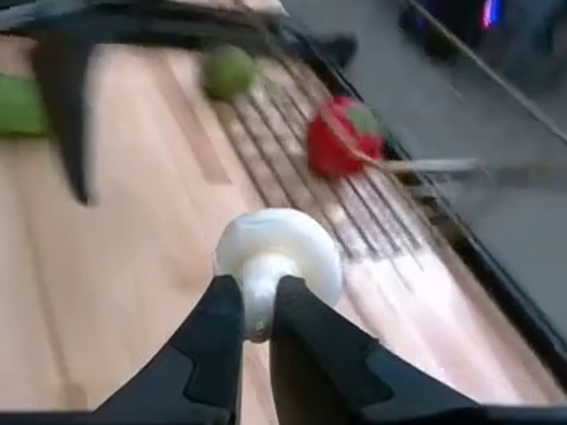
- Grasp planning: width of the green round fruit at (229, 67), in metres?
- Looks like 0.049 metres.
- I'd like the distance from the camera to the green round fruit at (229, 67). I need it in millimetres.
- 496 millimetres or so.
